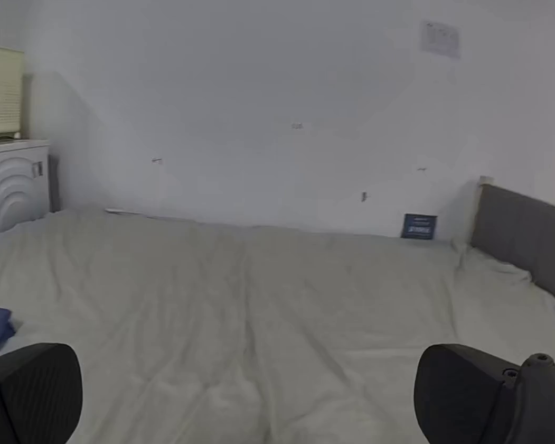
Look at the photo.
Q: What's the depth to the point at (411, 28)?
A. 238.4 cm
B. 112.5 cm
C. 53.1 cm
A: B
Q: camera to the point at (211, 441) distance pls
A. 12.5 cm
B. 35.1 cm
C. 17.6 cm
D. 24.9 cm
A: B
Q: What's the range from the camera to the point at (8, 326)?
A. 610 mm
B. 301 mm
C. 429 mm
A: C
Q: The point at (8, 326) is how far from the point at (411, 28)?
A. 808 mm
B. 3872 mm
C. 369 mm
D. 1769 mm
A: D
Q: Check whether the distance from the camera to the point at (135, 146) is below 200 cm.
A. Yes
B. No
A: A
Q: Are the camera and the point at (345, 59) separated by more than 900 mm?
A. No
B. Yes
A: B
